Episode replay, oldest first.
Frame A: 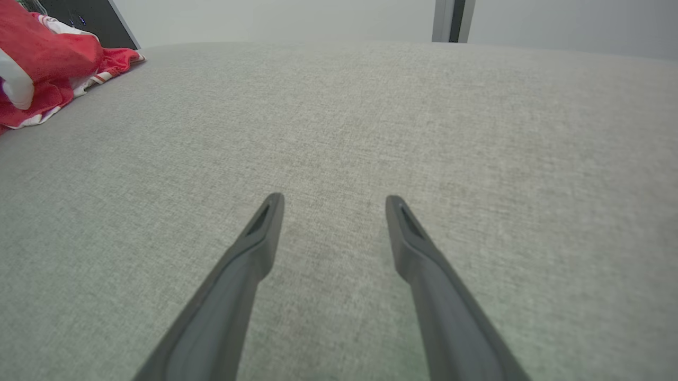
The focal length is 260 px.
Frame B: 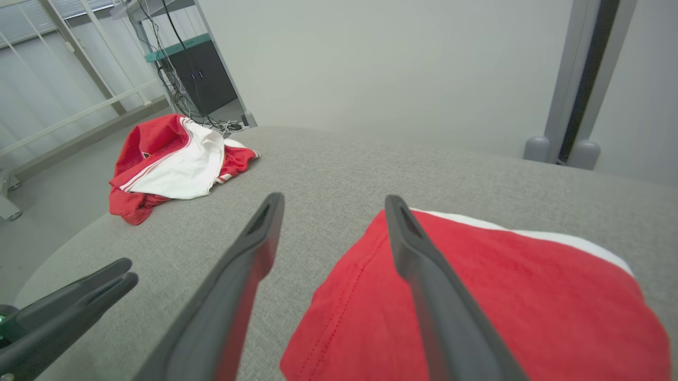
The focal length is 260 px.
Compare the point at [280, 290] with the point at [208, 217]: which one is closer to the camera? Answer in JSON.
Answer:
{"estimate": "point at [280, 290]"}
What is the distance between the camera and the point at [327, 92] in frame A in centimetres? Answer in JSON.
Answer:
{"estimate_cm": 21.0}
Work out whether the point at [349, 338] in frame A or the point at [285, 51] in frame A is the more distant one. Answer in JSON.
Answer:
{"estimate": "point at [285, 51] in frame A"}
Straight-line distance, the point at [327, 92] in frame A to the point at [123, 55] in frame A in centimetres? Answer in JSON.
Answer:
{"estimate_cm": 33.5}
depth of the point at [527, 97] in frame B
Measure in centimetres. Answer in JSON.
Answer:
{"estimate_cm": 46.5}
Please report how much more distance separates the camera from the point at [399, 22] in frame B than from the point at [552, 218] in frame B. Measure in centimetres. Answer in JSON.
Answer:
{"estimate_cm": 31.4}
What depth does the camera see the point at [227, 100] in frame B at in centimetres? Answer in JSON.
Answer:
{"estimate_cm": 238.3}
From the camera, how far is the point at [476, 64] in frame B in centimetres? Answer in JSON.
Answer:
{"estimate_cm": 48.4}
